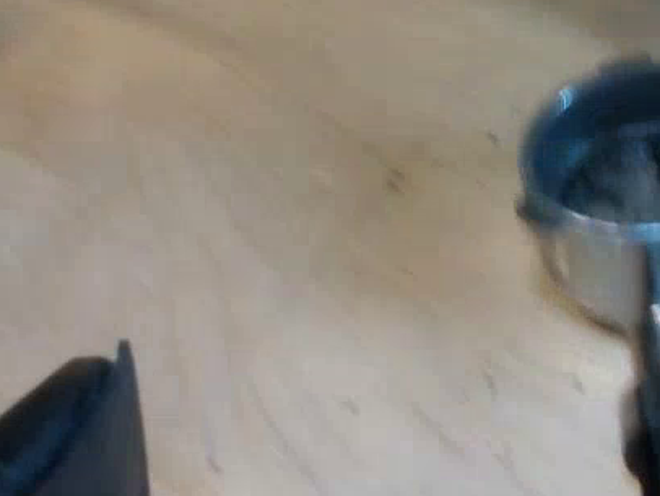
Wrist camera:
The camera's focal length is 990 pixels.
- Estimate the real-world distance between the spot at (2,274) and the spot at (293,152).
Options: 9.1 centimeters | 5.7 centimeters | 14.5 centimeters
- 9.1 centimeters
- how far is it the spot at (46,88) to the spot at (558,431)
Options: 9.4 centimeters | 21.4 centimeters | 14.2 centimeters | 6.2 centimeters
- 21.4 centimeters
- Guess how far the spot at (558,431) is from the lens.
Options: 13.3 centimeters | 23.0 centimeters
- 23.0 centimeters
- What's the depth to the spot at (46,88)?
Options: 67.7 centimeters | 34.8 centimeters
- 34.8 centimeters
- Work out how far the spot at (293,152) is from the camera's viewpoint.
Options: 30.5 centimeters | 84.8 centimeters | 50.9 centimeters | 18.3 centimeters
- 30.5 centimeters
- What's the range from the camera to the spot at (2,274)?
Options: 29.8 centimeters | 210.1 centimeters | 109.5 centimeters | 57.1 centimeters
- 29.8 centimeters
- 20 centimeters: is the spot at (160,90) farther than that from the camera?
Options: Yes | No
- Yes
